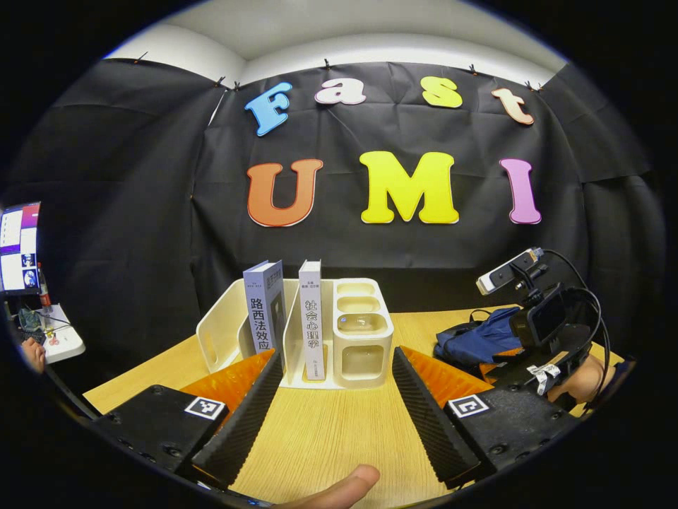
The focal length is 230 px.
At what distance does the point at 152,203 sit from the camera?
0.65 m

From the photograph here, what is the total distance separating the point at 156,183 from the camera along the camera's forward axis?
0.65m

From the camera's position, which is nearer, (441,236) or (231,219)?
(441,236)

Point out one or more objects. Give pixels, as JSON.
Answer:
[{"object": "cream plastic bookshelf", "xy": [292, 338]}]

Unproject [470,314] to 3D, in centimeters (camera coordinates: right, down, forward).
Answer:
(45.4, 23.5, 65.3)

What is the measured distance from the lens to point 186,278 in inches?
31.54

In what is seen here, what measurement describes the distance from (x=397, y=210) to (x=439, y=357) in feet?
1.77

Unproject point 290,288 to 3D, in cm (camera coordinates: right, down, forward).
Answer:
(-11.7, 9.4, 52.4)

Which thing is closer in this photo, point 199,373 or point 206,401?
point 206,401

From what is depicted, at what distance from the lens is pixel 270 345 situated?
0.35 m

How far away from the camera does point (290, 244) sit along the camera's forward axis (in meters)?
0.80

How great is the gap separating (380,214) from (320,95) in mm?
693

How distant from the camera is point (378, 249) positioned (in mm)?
750

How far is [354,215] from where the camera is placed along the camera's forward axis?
0.77m

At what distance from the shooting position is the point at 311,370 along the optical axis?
361 millimetres

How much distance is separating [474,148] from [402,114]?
1.038ft

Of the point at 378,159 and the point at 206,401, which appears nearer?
the point at 206,401

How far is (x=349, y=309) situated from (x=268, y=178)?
0.67m
